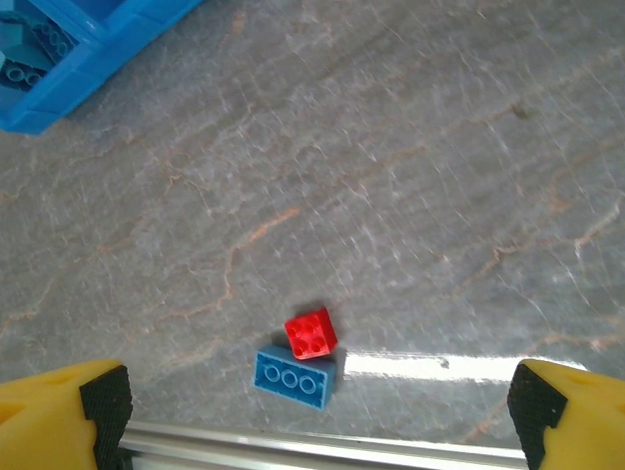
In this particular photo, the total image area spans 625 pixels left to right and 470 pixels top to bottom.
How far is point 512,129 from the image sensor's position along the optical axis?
25.4cm

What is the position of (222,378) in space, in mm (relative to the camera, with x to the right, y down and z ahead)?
(-85, 135, 371)

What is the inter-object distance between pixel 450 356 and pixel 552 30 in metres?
0.228

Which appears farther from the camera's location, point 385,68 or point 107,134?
point 107,134

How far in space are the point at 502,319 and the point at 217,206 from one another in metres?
0.250

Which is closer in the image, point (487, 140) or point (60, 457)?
point (60, 457)

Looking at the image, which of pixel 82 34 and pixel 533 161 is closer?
pixel 533 161

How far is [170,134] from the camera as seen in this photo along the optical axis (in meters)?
0.370

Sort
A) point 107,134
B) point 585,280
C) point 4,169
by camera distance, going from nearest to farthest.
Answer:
1. point 585,280
2. point 107,134
3. point 4,169

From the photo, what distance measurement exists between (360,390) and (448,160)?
0.627 ft

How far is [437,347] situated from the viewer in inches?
11.30

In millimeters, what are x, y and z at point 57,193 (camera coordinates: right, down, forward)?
(-290, -47, 442)

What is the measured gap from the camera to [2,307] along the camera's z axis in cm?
50.5

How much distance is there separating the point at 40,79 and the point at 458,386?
46.6 cm

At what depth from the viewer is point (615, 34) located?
0.228m

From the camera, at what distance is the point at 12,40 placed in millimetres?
394

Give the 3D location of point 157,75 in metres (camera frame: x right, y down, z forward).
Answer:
(-0.148, -0.152, 0.370)

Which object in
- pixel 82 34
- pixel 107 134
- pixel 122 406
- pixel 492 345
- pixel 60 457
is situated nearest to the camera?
pixel 60 457

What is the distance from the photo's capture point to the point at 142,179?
38.9 centimetres

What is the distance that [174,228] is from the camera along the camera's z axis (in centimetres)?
37.8

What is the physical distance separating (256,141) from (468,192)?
17.7 centimetres

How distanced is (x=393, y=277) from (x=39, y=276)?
0.426m

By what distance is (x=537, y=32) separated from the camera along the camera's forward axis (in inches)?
9.59
